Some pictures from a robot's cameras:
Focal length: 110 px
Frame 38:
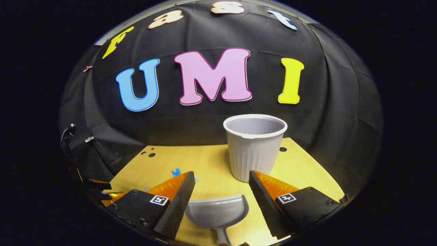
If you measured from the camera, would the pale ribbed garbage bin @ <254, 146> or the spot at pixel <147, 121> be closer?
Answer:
the pale ribbed garbage bin @ <254, 146>
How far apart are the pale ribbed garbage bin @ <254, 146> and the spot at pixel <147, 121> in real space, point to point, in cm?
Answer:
61.8 cm
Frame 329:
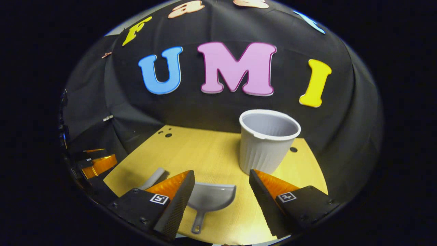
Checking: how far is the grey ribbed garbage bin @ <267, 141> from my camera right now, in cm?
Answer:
30.8 cm
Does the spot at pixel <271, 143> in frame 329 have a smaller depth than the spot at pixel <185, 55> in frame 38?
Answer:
yes
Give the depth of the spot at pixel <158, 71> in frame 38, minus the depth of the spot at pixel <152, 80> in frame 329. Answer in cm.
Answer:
-11.2 cm
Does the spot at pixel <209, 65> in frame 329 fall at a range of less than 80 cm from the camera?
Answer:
yes
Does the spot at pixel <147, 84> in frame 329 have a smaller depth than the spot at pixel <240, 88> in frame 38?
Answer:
no
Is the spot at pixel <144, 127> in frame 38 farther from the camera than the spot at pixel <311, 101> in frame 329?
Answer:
yes
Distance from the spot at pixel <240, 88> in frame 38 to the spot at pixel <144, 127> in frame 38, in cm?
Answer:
63.0 cm
